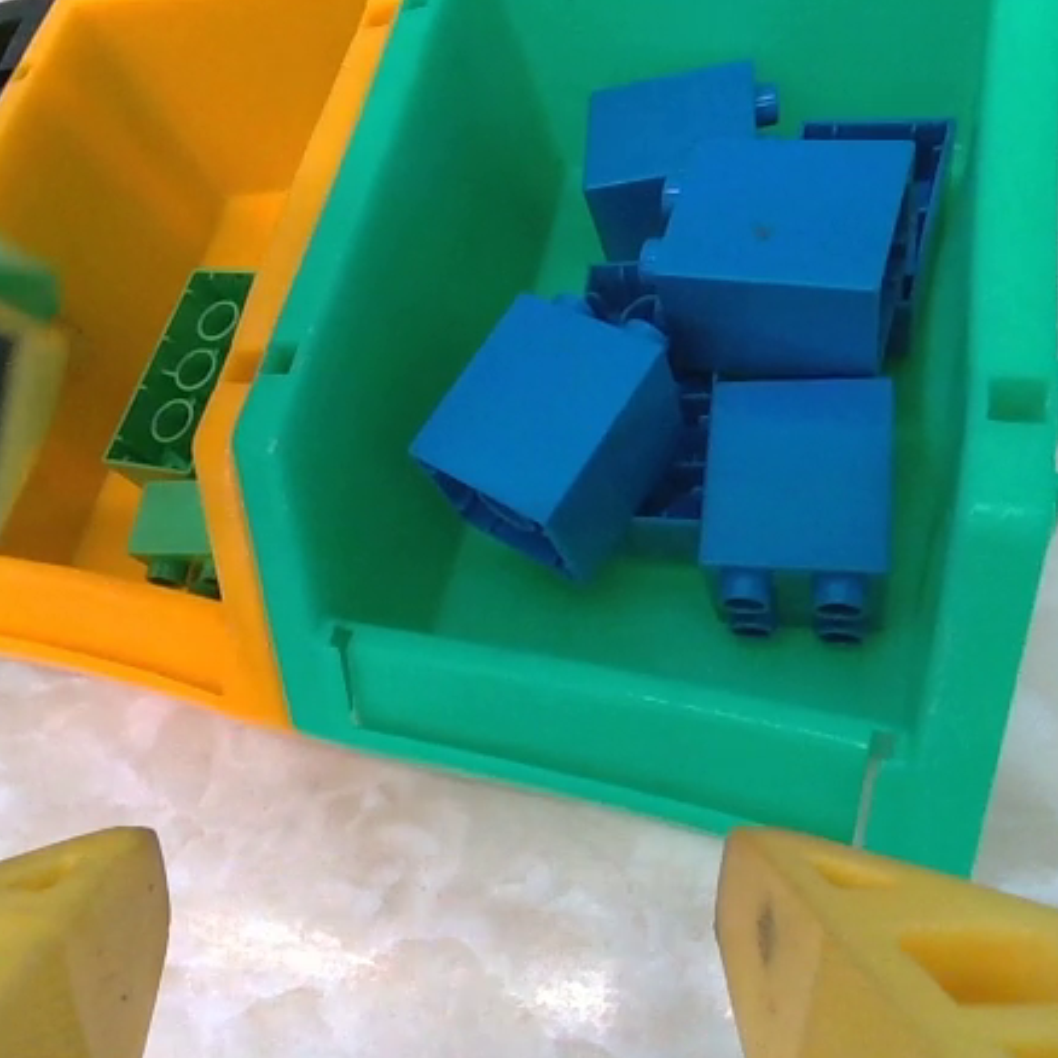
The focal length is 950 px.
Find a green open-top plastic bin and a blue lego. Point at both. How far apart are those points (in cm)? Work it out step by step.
Green open-top plastic bin: pixel (428, 646), depth ≈ 17.1 cm
Blue lego: pixel (551, 436), depth ≈ 16.5 cm
Difference across the image ≈ 4.3 cm
Depth difference = 17.1 - 16.5 = 0.6 cm
Distance = √(difference across the image² + depth difference²) = √(4.3² + 0.6²) = 4.3 cm
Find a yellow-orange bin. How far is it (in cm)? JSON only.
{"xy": [165, 134], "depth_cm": 29.0}
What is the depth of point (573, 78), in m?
0.233
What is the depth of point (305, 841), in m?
0.216
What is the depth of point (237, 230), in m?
0.311
